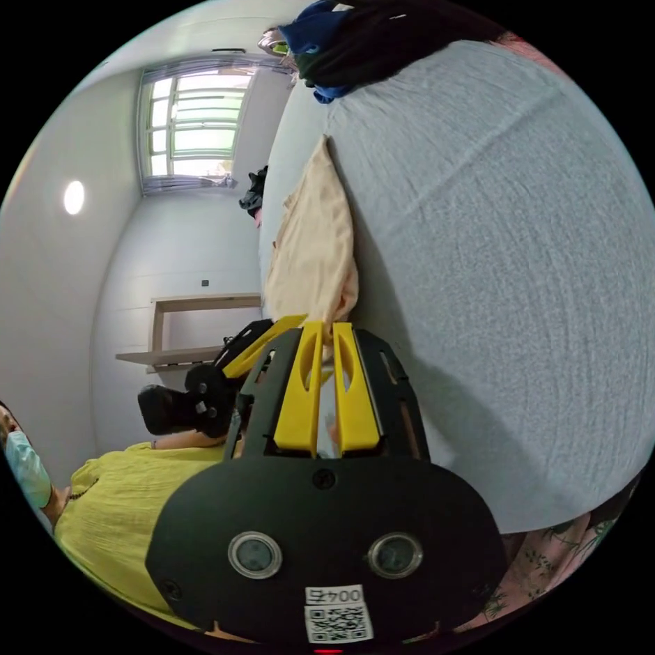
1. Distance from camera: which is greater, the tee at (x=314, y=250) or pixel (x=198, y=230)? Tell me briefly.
Probably pixel (x=198, y=230).
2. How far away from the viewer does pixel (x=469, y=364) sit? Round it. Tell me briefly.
Roughly 13 centimetres from the viewpoint.
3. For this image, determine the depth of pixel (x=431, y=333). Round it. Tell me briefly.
Around 16 centimetres.
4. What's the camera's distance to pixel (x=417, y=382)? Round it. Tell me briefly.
I'd estimate 18 centimetres.
